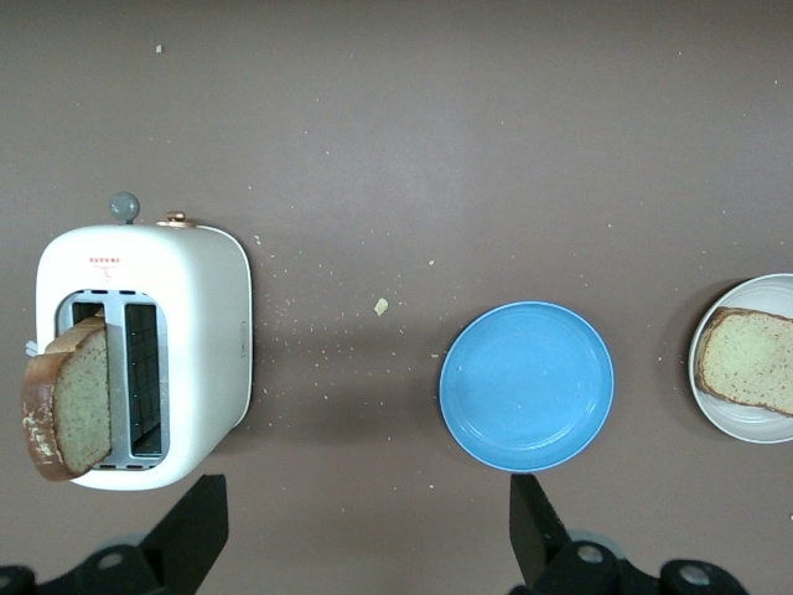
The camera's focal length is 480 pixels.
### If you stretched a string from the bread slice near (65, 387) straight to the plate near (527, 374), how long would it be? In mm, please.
Looks like 441 millimeters.

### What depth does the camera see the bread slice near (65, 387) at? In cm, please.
Depth: 33.0 centimeters.

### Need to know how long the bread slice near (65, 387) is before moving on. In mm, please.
About 102 millimeters, I think.

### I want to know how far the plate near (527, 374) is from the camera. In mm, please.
Its depth is about 554 millimeters.

